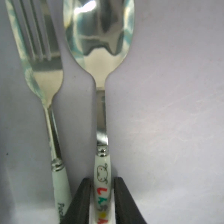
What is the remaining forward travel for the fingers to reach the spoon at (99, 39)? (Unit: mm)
20 mm
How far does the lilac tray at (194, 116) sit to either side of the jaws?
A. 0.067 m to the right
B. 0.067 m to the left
A.
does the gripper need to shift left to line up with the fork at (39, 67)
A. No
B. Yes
B.
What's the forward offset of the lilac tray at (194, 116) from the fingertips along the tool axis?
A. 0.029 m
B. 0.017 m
B.
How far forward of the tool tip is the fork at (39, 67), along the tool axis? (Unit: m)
0.016 m
